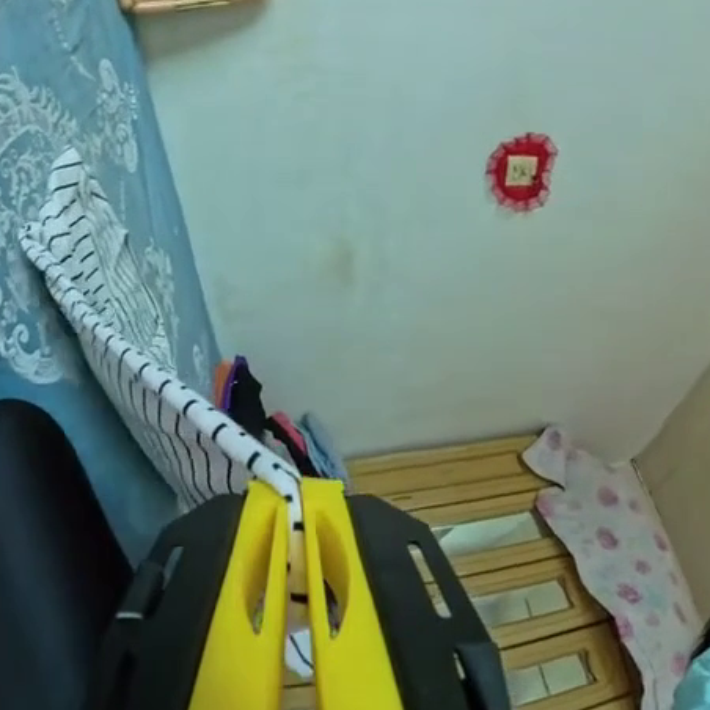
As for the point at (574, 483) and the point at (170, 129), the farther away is the point at (574, 483).
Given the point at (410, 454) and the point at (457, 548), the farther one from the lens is the point at (410, 454).
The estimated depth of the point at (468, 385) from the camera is 2.74 m.
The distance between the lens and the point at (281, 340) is 2.24 m.
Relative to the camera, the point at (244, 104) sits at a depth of 1.48 m.
